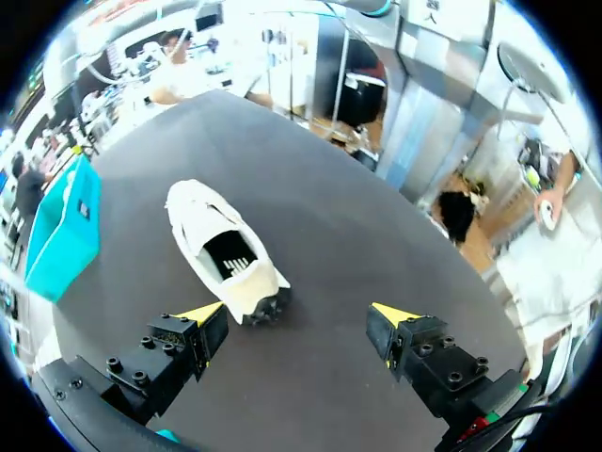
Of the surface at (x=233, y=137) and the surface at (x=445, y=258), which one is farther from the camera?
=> the surface at (x=233, y=137)
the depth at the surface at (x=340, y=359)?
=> 9.2 inches
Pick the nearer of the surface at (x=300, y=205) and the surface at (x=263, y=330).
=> the surface at (x=263, y=330)
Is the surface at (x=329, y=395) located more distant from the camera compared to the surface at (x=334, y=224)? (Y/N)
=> N
